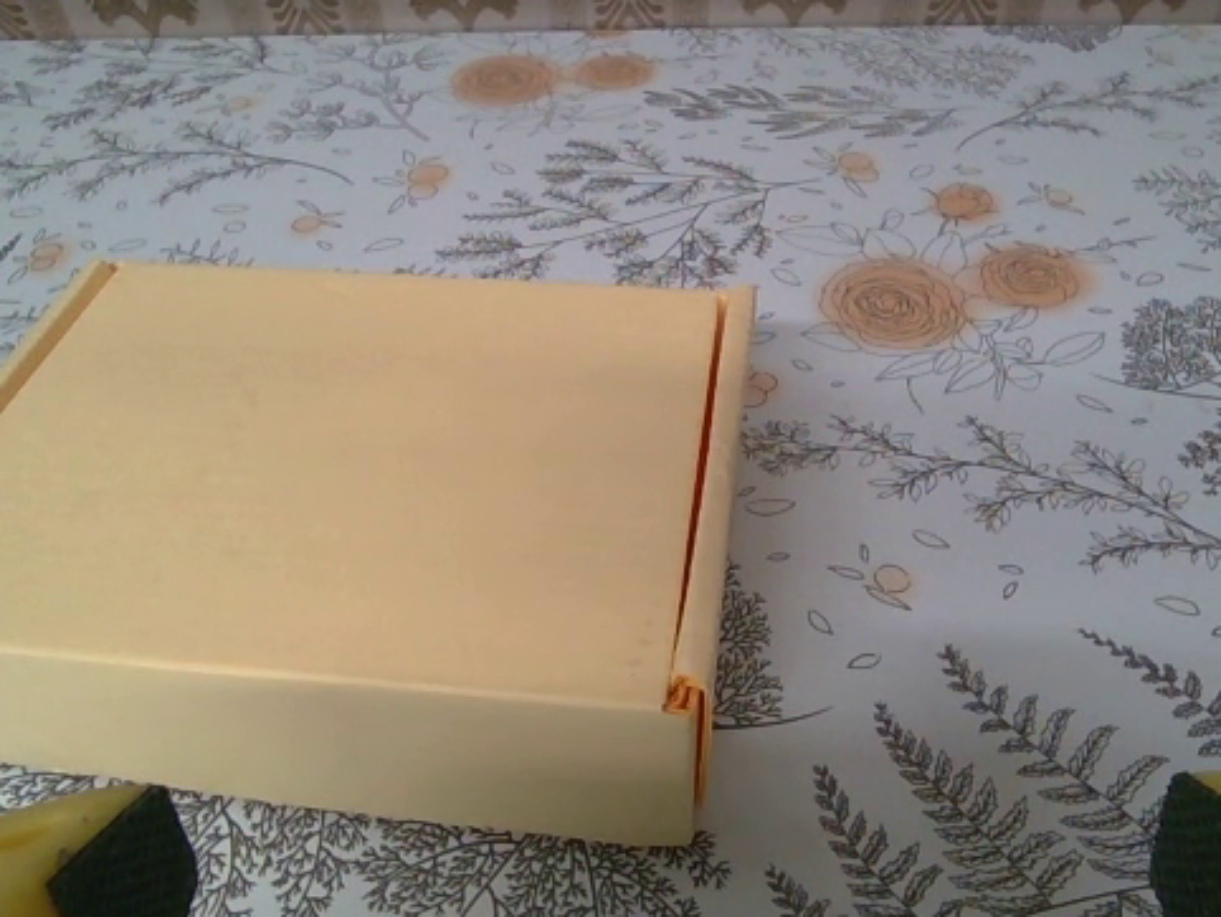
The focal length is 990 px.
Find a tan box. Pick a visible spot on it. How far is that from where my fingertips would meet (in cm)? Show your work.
Where the fingertips would meet: pixel (676, 827), depth: about 9.3 cm
Tan box: pixel (338, 540), depth: about 17.0 cm
Forward = object depth - fingertip depth = 17.0 - 9.3 = 7.7 cm
Right of the fingertips: about -5.7 cm
Down from the fingertips: about -2.0 cm
Straight-line distance = sqrt(forward^2 + right^2 + down^2) = sqrt(7.7^2 + (-5.7)^2 + (-2.0)^2) = 9.8 cm
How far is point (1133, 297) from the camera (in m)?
0.272
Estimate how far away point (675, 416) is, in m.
0.188
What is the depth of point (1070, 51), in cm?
37.0
